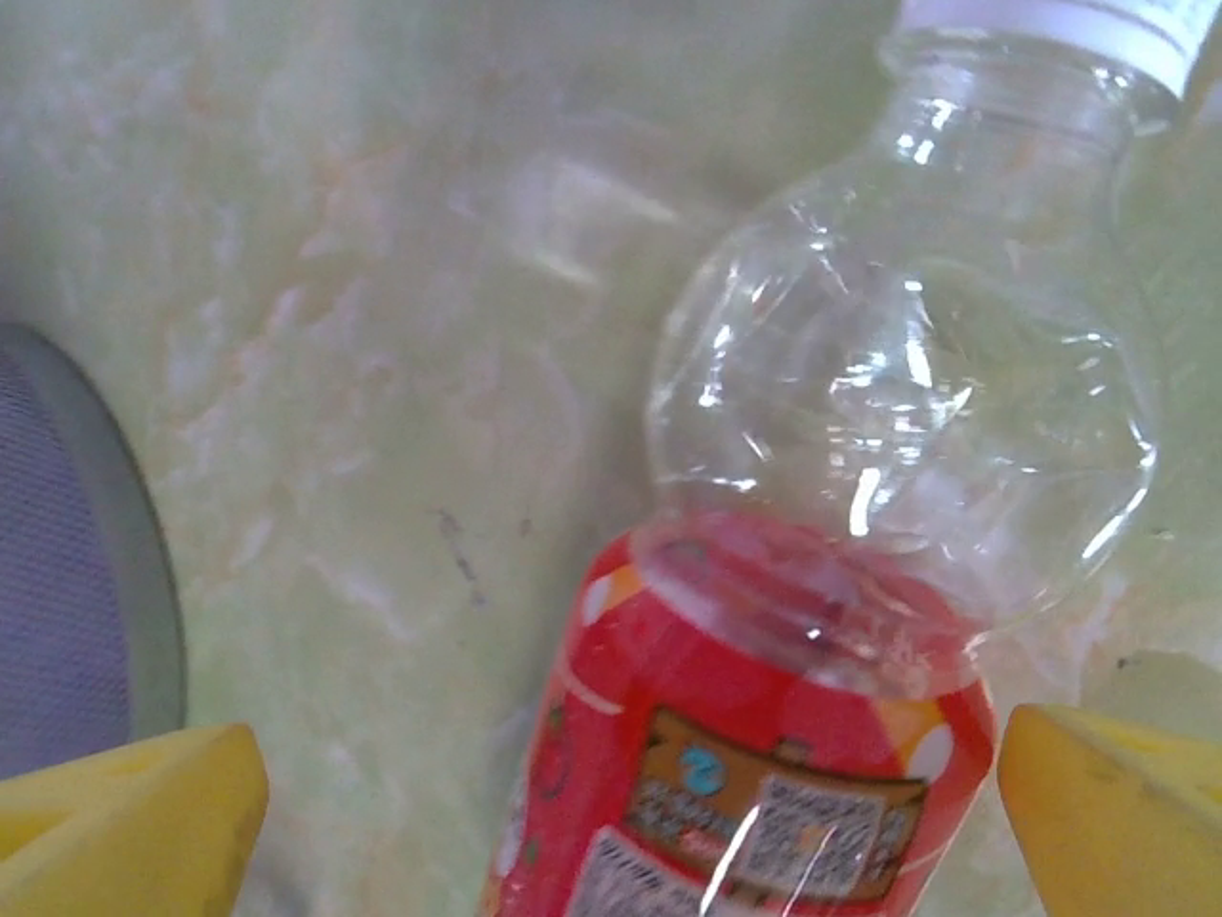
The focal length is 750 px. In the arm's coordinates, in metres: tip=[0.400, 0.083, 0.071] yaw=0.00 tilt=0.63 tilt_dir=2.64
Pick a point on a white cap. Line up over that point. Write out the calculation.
White cap: at (1156, 37)
Where the gripper would land: (789, 615)
Gap right in the picture ≈ 0.051 m
Gap up in the picture ≈ 0.089 m
Picture right, in the arm's axes = (cos(yaw), sin(yaw)) = (cos(0.00), sin(0.00)) = (1.000, 0.000)
Picture up, in the arm's axes = (-sin(yaw), cos(yaw)) = (0.000, 1.000)
Move = gap right × picture right + gap up × picture up = 0.051 × (1.000, 0.000) + 0.089 × (0.000, 1.000) = (0.051, 0.089) m
Goal = tip + move = (0.400, 0.083) + (0.051, 0.089) = (0.451, 0.172) m
Distance to move = √(0.051² + 0.089²) = 0.103 m
Lined up already (within 0.02 m)? 0.103 ≥ 0.02, so no
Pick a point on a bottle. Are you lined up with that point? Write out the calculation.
Bottle: at (902, 415)
Where the gripper would land: (789, 615)
Gap right in the picture ≈ 0.020 m
Gap up in the picture ≈ 0.038 m
Picture right, in the arm's axes = (cos(yaw), sin(yaw)) = (cos(0.00), sin(0.00)) = (1.000, 0.000)
Picture up, in the arm's axes = (-sin(yaw), cos(yaw)) = (0.000, 1.000)
Move = gap right × picture right + gap up × picture up = 0.020 × (1.000, 0.000) + 0.038 × (0.000, 1.000) = (0.020, 0.038) m
Goal = tip + move = (0.400, 0.083) + (0.020, 0.038) = (0.420, 0.121) m
Distance to move = √(0.020² + 0.038²) = 0.043 m
Lined up (within 0.02 m)? 0.043 ≥ 0.02, so no
